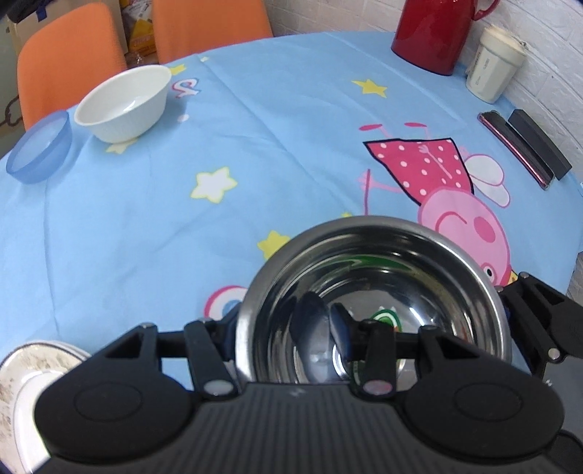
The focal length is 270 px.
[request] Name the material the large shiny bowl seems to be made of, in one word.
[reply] Metal
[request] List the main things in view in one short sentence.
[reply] A shiny metal bowl, a white bowl, a blue cup, a partly visible white dish, a dark red container, a cream container and a dark flat object are on a table with a blue patterned cloth, with orange chairs behind it and a black gripper in front.
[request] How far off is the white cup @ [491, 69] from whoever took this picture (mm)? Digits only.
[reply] 313
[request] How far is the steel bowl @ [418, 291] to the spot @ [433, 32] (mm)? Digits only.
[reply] 473
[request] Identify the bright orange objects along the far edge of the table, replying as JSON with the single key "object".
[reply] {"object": "chairs"}
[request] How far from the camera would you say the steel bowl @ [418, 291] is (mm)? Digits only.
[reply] 155
